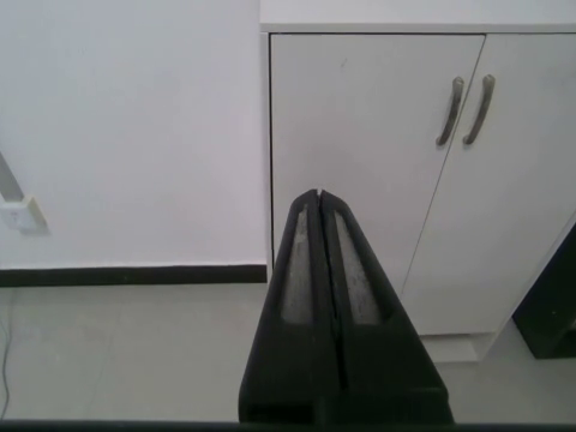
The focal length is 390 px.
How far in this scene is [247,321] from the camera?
41.70 inches

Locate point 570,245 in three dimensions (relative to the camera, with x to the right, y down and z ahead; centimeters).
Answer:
(62.4, 6.5, 86.1)

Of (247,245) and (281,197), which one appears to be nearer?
(281,197)

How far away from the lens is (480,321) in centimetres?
87.0

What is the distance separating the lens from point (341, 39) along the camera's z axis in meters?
0.437

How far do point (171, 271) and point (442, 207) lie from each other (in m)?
0.763

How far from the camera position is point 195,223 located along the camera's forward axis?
1000 millimetres

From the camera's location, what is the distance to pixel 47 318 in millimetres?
1052

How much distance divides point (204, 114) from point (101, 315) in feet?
2.096

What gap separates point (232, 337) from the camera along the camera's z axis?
1.026 metres

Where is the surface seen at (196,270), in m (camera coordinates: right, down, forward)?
(-0.257, 0.153, 1.102)

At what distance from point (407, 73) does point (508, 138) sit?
193 millimetres

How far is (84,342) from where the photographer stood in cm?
100.8

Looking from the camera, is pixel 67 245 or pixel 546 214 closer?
pixel 546 214

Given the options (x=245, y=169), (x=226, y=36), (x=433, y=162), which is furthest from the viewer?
(x=245, y=169)

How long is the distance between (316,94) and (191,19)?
1.164ft

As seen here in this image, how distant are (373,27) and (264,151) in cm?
18.9

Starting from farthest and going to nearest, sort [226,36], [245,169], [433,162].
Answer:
1. [245,169]
2. [226,36]
3. [433,162]

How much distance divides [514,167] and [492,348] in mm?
644

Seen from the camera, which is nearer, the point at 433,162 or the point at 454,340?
the point at 433,162

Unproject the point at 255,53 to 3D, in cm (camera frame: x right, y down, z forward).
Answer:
(-5.9, -29.1, 70.7)

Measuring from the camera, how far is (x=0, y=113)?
779mm

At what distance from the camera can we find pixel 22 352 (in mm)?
986
